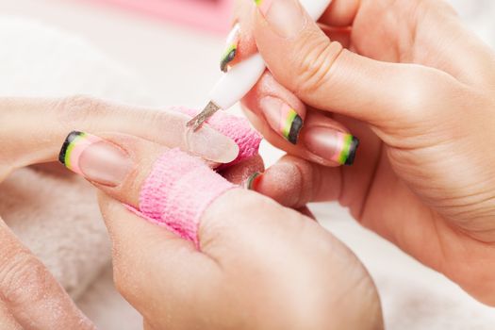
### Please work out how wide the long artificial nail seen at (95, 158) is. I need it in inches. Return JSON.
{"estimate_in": 0.6}

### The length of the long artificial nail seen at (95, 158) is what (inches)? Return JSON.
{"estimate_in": 0.9}

